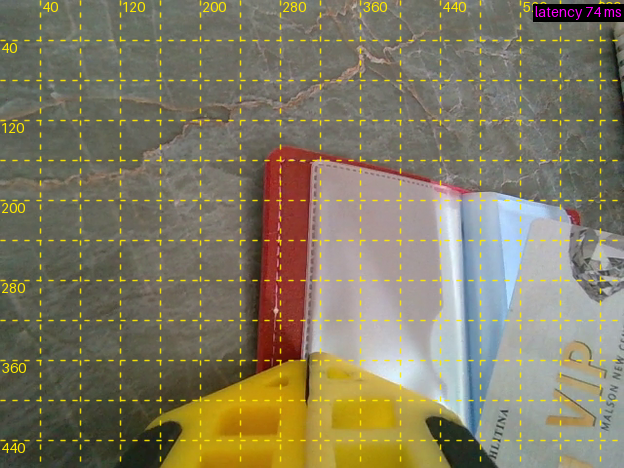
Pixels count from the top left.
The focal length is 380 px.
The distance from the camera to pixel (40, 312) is 2.8 inches.
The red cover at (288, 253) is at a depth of 3.7 inches.
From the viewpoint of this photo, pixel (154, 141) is 3.4 inches away.
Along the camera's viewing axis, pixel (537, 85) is 7.3 inches out.
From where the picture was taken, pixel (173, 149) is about 3.5 inches away.
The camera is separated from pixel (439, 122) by 5.6 inches.
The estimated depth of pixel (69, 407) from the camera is 2.8 inches.
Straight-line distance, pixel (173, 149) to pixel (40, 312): 1.7 inches.
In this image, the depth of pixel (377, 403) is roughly 2.8 inches.
